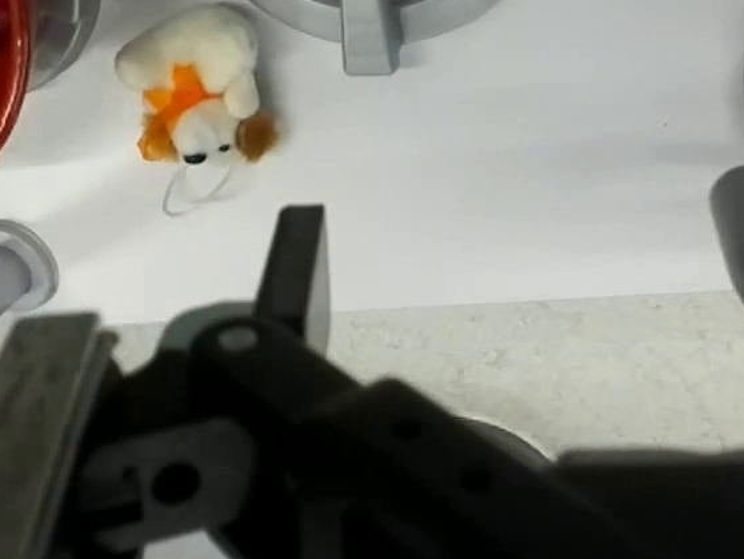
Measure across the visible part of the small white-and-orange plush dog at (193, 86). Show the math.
Real span ≈ 5.1 cm
Endpoints: (178, 15), (209, 158)
Apparent span = √((209 − 178)² + (158 − 15)²) = 146 px
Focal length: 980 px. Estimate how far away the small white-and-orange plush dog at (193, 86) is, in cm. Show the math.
Distance = focal length × real span ÷ apparent span = 980 × 5.1 ÷ 146 = 34.2 cm
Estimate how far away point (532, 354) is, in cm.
91.5
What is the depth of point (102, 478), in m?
0.10
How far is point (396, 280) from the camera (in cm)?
38.1
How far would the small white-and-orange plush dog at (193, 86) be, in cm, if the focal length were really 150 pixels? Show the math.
Distance = focal length × real span ÷ apparent span = 150 × 5.1 ÷ 146 = 5.2 cm
